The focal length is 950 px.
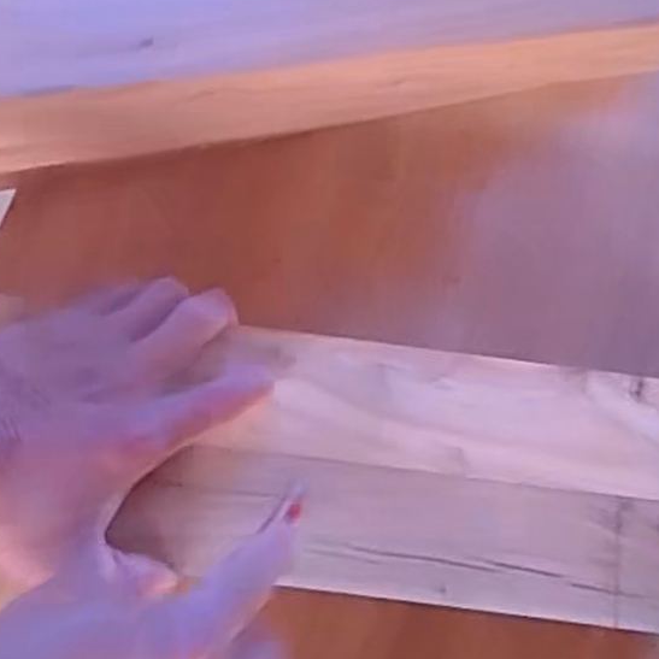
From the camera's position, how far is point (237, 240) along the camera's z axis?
1.751 feet

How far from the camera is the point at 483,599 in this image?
0.452m

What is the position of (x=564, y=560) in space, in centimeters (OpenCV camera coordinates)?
(10.8, 10.6, 45.9)

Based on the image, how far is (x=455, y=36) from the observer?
1.462 feet

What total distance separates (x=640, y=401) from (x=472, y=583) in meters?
0.120

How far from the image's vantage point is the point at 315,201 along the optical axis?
21.22 inches

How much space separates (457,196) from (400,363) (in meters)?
0.127

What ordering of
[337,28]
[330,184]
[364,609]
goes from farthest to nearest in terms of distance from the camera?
[330,184] → [364,609] → [337,28]

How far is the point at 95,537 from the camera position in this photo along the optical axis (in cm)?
40.6

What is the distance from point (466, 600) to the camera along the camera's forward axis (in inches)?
17.77

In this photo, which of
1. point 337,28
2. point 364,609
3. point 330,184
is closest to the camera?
point 337,28

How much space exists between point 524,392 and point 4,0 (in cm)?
30.8

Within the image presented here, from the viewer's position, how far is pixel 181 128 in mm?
479

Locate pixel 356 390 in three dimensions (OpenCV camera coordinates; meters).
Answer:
(0.012, 0.028, 0.463)

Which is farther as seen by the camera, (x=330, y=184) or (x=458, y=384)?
(x=330, y=184)

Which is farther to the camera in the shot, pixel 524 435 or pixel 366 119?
pixel 366 119

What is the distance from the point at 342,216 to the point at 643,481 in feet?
0.683

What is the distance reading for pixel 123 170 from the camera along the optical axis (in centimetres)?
52.7

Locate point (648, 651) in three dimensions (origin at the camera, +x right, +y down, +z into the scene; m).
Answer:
(0.160, 0.160, 0.507)

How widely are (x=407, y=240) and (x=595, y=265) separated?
108mm

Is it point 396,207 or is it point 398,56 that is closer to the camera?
point 398,56

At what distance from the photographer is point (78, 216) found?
0.520 metres

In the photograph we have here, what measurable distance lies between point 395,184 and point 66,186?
0.187 metres
